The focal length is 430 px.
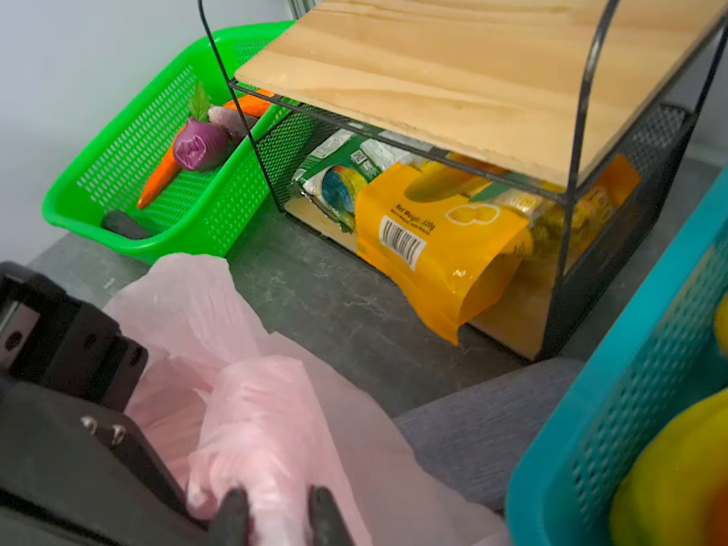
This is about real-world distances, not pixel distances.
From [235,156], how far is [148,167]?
0.808 feet

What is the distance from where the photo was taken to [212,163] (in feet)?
1.818

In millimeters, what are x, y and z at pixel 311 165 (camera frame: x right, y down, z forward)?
(-56, -102, 437)

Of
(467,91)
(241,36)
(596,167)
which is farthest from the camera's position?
(241,36)

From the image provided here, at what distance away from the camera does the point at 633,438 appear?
0.905ft

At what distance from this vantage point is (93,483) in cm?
10.0

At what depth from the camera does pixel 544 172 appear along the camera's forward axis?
226mm

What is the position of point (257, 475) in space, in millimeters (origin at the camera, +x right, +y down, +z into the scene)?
(-22, 39, 86)

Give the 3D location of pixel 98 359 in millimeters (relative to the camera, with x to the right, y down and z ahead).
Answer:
(-97, 30, 143)

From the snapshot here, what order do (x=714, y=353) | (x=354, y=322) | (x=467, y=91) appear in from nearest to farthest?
(x=467, y=91)
(x=714, y=353)
(x=354, y=322)

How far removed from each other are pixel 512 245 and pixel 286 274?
22.5 centimetres

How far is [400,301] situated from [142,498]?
0.309 meters

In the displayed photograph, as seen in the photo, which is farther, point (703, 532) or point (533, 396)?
point (533, 396)

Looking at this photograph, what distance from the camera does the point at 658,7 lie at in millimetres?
277

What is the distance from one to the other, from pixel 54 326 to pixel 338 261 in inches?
12.74

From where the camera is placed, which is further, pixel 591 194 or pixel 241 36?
pixel 241 36

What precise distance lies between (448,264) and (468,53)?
12.7cm

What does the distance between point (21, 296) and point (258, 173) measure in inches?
14.62

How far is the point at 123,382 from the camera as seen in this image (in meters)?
0.152

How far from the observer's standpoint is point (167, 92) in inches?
23.14

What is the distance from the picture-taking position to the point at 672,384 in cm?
29.9

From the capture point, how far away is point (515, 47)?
0.286 meters

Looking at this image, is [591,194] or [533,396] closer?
[533,396]
